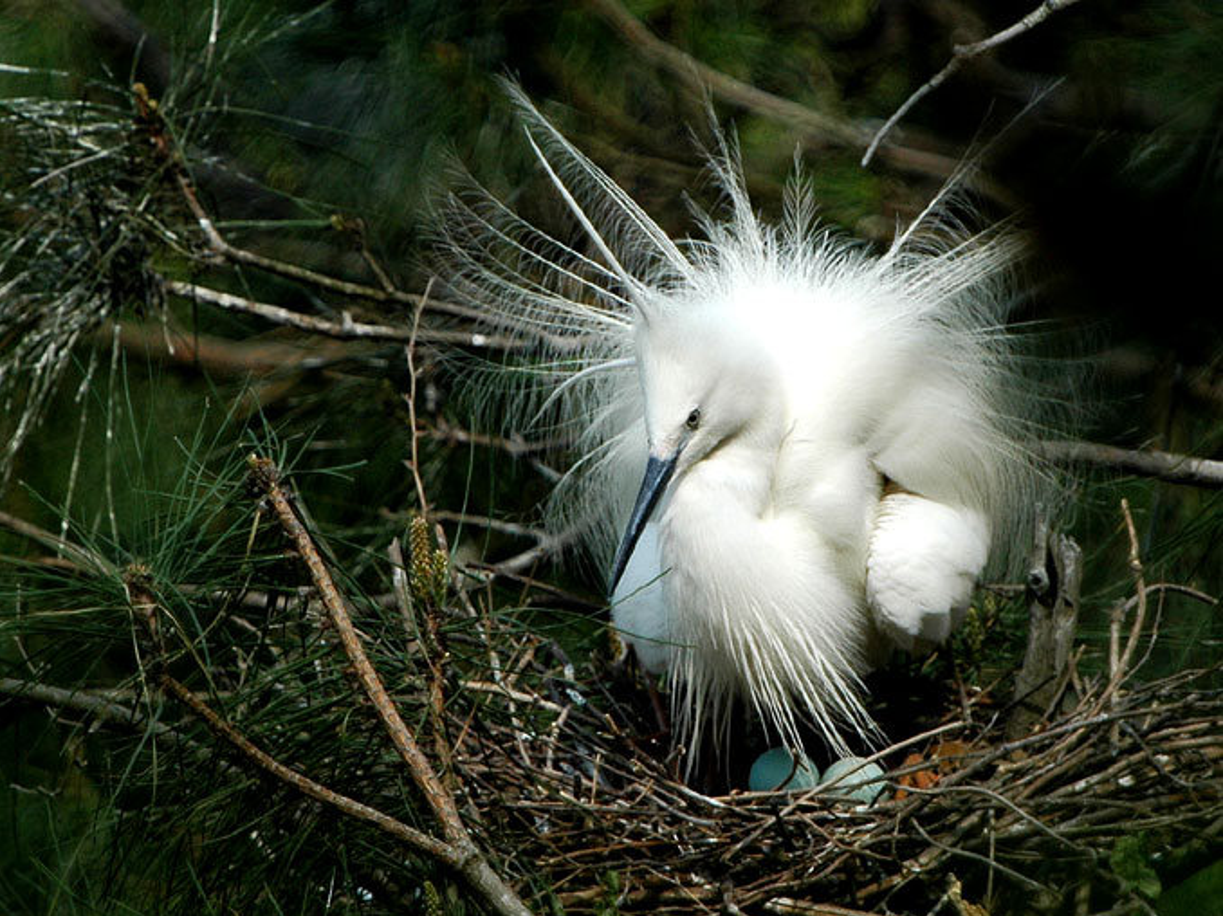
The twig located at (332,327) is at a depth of 1155 millimeters.
